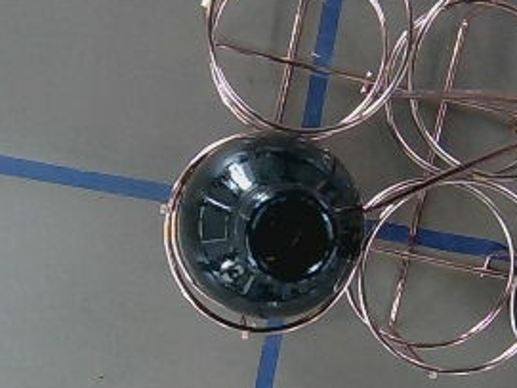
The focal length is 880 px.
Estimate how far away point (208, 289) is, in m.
0.339
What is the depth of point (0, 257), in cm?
49.1
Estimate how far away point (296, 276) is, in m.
0.240
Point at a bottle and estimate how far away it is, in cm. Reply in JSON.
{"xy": [269, 228], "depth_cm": 23.9}
